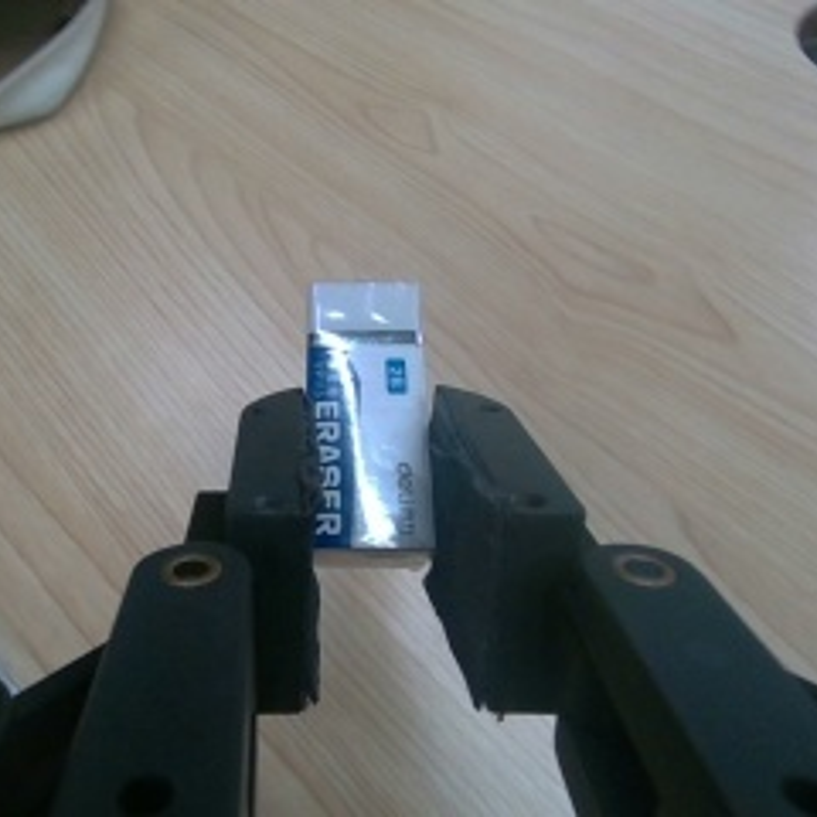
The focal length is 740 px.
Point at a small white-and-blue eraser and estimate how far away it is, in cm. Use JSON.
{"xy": [365, 423], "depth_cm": 9.3}
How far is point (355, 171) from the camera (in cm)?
22.3
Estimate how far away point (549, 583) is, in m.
0.073
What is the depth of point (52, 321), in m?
0.204
